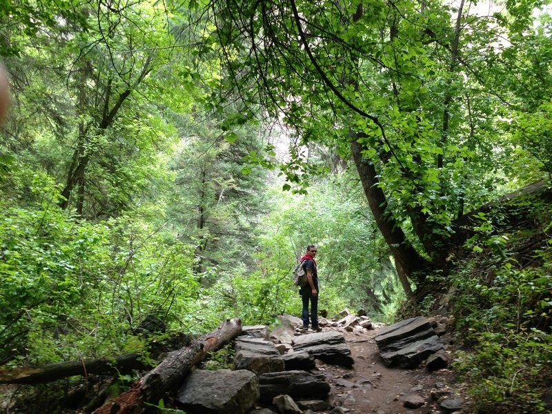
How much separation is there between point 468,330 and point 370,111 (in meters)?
3.76

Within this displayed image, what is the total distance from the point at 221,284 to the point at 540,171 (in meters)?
7.78

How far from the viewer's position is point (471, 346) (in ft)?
19.1

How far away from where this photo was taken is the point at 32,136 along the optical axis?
39.3 ft

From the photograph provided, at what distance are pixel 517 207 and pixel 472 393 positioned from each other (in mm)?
5381

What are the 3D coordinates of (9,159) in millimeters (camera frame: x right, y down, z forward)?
(-3470, -624, 4859)

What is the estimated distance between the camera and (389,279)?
18.5 m

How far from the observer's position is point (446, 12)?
31.4ft

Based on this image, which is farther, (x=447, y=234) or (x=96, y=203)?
(x=96, y=203)

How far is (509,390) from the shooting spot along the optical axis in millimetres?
3814

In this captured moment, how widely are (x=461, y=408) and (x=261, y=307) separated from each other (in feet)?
17.1

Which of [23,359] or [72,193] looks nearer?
[23,359]

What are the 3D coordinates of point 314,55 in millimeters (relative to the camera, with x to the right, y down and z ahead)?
(509, -2013, 4965)

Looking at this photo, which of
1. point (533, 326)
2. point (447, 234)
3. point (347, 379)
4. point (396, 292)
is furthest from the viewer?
point (396, 292)

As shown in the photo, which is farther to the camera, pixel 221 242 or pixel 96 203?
pixel 221 242

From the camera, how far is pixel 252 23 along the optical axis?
11.0 ft

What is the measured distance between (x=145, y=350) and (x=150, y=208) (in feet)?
37.7

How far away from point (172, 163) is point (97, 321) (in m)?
15.0

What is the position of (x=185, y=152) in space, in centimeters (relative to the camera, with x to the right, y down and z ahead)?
(-478, -289, 1966)

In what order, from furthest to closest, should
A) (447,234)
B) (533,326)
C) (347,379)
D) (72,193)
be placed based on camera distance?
1. (72,193)
2. (447,234)
3. (347,379)
4. (533,326)

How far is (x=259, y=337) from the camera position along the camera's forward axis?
23.2 ft

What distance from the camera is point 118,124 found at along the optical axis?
13711 millimetres

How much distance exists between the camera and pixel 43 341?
4641mm
